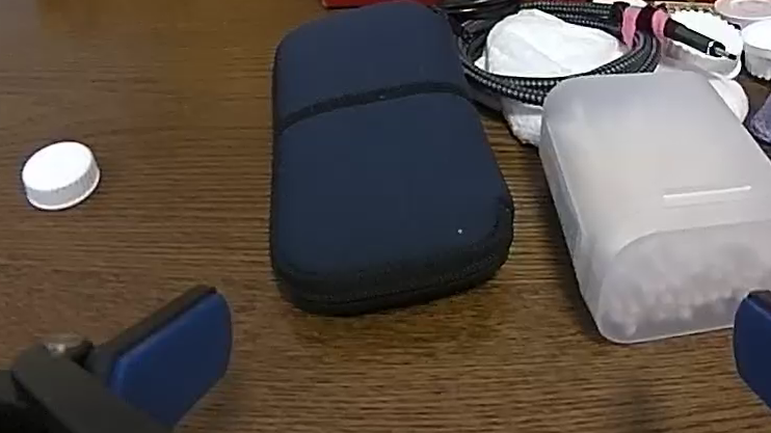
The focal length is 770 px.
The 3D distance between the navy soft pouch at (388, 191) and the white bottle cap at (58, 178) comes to 129 millimeters.
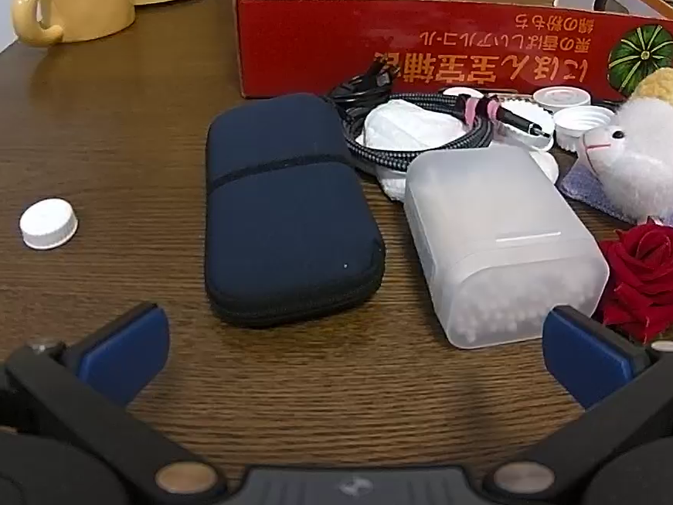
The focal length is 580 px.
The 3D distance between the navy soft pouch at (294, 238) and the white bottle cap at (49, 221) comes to 130 millimeters.
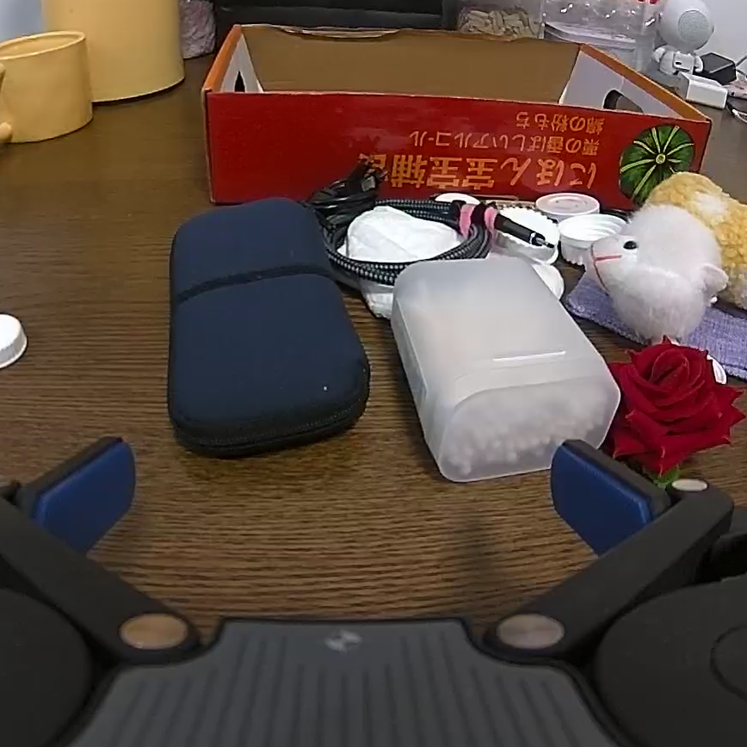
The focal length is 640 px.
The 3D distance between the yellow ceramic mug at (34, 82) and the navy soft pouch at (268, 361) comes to 378 millimeters.
